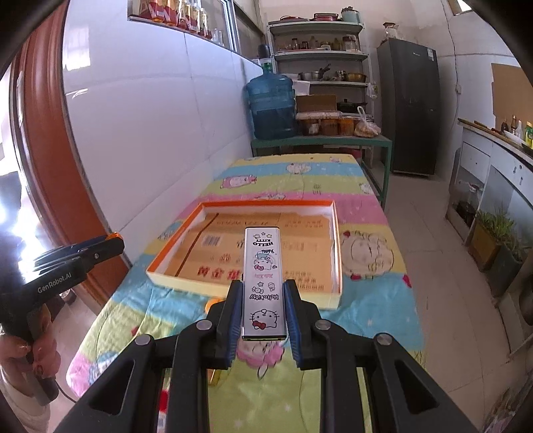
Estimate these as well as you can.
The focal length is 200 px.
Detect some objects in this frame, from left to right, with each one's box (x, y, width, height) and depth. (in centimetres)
shallow cardboard box: [147, 200, 195, 109], 32.8 cm
blue water jug: [246, 61, 51, 79], 94.5 cm
green metal table: [251, 135, 142, 74], 90.9 cm
brown cardboard box: [296, 95, 41, 18], 101.4 cm
metal cooking pot: [298, 63, 33, 18], 157.9 cm
metal cooking pot: [334, 70, 13, 11], 155.3 cm
metal cooking pot: [337, 99, 30, 14], 174.6 cm
metal cooking pot: [344, 73, 22, 10], 145.2 cm
plastic bag: [354, 106, 27, 32], 94.2 cm
plastic bag: [366, 82, 12, 18], 143.6 cm

